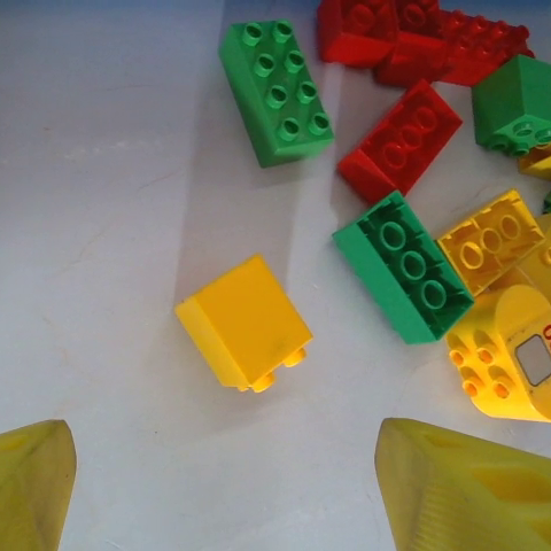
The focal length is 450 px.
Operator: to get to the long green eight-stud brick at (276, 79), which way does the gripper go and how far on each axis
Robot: 2.4 centimeters to the right, then 6.3 centimeters up, then 15.2 centimeters forward.
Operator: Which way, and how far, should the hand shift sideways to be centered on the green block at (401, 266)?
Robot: 7.8 centimeters to the right.
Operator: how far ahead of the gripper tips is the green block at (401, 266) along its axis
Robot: ~11.1 centimeters.
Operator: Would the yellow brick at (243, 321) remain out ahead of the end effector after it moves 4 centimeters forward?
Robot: Yes.
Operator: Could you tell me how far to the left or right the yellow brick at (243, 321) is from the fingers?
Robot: 0.7 centimeters to the right.
